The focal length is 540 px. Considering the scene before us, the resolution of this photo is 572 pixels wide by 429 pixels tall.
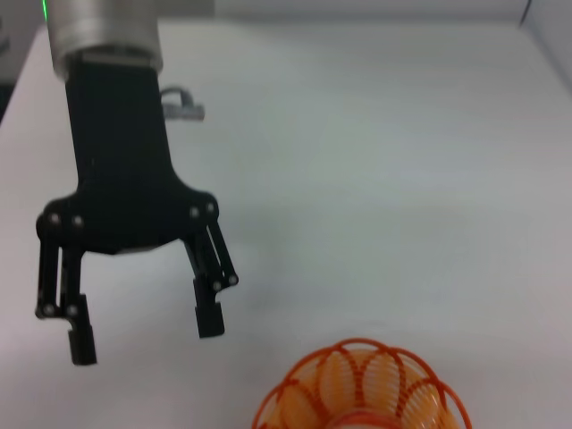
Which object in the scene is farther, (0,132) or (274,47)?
(274,47)

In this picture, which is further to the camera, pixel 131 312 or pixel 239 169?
pixel 239 169

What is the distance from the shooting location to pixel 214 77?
59.8 centimetres

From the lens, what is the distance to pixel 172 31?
65.9 cm

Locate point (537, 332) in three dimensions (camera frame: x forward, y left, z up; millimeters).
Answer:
(394, -177, -85)

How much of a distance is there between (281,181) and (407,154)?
0.128m

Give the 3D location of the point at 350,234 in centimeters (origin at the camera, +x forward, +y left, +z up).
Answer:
(45.1, -4.9, -1.6)

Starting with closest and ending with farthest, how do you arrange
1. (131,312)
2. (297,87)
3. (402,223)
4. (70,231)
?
(70,231)
(131,312)
(402,223)
(297,87)

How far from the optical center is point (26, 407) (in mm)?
342

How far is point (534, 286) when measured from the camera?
42.3cm

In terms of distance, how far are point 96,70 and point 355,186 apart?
0.296 meters

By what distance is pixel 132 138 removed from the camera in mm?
230

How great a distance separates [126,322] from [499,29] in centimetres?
58.2

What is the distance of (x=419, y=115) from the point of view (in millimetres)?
565

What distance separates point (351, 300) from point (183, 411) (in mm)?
142

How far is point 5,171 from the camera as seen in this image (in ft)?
1.587

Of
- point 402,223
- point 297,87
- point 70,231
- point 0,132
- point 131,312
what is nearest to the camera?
point 70,231

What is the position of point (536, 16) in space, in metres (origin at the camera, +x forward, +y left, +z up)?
(0.673, -0.302, 0.246)

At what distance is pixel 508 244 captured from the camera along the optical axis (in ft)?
1.478

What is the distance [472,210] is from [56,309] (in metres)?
0.360

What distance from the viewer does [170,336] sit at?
1.248 feet

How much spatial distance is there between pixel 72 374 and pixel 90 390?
0.69 inches

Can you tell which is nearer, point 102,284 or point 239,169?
point 102,284
